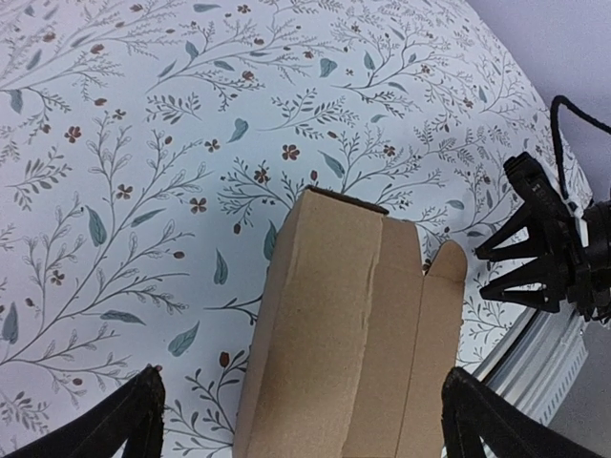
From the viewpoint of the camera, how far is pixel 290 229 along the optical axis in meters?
0.186

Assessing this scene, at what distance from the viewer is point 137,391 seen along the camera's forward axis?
79 millimetres

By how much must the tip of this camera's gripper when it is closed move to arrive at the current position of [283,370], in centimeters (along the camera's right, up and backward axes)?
(-1.0, -1.7, -5.2)

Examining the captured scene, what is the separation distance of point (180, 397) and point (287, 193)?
184 mm

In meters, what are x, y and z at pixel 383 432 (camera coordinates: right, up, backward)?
(0.068, -0.177, -0.232)

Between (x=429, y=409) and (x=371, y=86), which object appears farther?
(x=371, y=86)

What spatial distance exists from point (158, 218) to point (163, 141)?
0.221 feet

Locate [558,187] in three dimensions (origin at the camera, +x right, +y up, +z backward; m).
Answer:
(0.194, 0.028, -0.194)

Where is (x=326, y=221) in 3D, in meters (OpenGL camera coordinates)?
(0.013, 0.001, -0.172)

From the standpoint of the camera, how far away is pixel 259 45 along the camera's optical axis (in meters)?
0.310

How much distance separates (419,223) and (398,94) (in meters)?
0.155

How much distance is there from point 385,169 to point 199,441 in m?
0.289

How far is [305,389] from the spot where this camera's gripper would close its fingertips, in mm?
58

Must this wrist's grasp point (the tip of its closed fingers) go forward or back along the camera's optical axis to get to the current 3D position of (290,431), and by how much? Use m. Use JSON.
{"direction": "forward", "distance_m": 0.043}

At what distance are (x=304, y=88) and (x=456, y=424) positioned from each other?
0.309m

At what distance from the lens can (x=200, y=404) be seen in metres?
0.206

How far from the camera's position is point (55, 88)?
0.234 m

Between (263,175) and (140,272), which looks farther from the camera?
(263,175)

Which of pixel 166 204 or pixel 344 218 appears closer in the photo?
pixel 344 218

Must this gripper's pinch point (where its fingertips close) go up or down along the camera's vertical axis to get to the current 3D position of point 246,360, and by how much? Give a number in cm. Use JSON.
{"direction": "down", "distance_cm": 4.8}

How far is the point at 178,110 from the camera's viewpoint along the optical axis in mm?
264

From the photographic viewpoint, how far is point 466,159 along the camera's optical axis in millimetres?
351

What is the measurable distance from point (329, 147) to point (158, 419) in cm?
26.0

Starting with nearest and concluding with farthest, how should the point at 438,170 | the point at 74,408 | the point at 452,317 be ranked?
the point at 74,408
the point at 452,317
the point at 438,170

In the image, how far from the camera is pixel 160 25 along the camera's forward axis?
0.284 meters

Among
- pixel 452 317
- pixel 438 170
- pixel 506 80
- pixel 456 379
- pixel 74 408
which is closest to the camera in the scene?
pixel 456 379

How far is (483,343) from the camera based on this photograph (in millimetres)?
289
